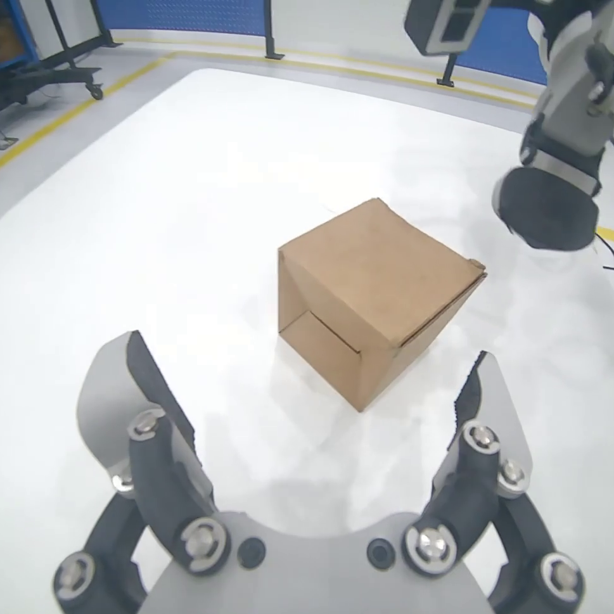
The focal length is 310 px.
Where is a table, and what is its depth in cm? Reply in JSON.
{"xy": [122, 222], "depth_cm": 27.1}
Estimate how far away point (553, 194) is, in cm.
17.0
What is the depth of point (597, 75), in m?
0.123
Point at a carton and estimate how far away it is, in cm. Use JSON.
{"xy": [377, 293], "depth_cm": 15.0}
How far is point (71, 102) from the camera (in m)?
1.778
